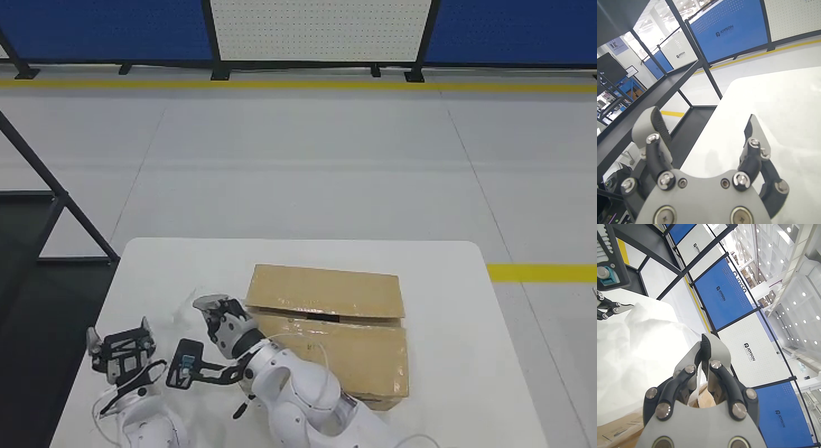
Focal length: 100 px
[request] Range to the spot at (723,42)?
[reply] 2052 millimeters
[request] depth of the spot at (605,16)
[reply] 301 millimeters
[request] need distance the spot at (723,42) to the spot at (710,156)
[reply] 2392 millimeters
[request] Work out how far the spot at (787,141) is from the camera's viewpoint.
[reply] 182 millimeters
[request] For this image, determine the depth of the spot at (691,160).
[reply] 250 millimeters
[request] What depth does the camera see the spot at (679,146) at?
[reply] 673 millimeters
[request] For this photo, is the spot at (675,143) or the spot at (710,156) closer to the camera?
[reply] the spot at (710,156)
